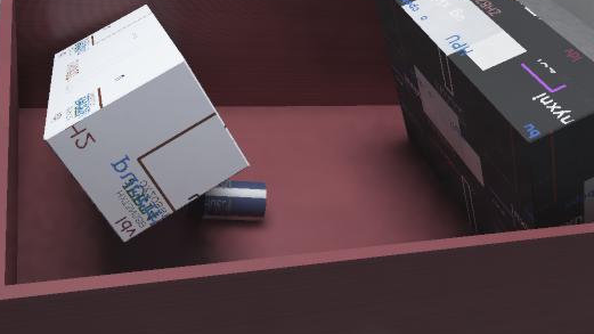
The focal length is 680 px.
Ranking the battery located at <230, 202> and the point at <368, 116> by distance from the camera, which comes out farther? the point at <368, 116>
Distance of the box located at <136, 124> relative to the battery located at <230, 202>? Answer in cm. Round it. roughly 13 centimetres
Which has more distance from the camera: the box located at <136, 124> or the point at <461, 117>? the point at <461, 117>
How far does the camera sit from the point at <409, 190>? Answer in cm. Round it. roughly 53 centimetres
